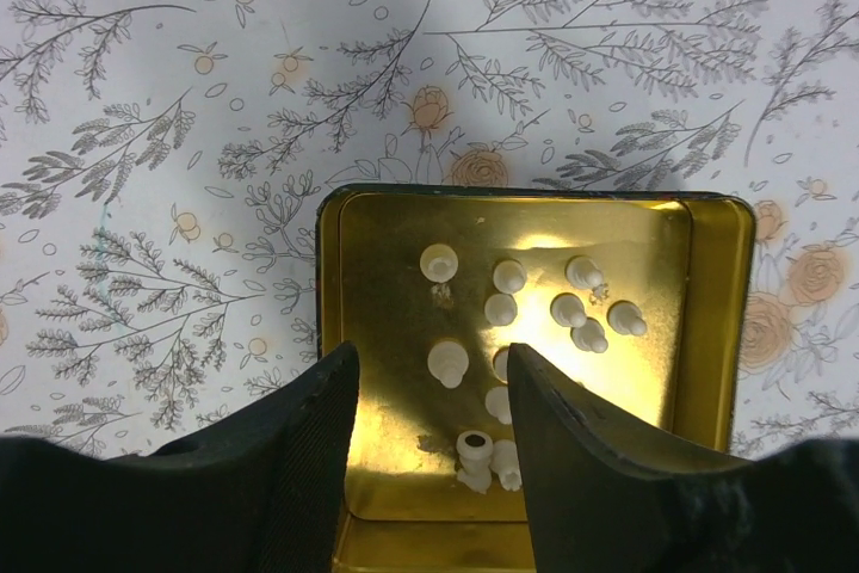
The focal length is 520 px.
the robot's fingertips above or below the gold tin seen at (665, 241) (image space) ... below
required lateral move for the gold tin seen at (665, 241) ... right
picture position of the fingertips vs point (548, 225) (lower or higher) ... lower
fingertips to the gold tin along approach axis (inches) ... 3.8
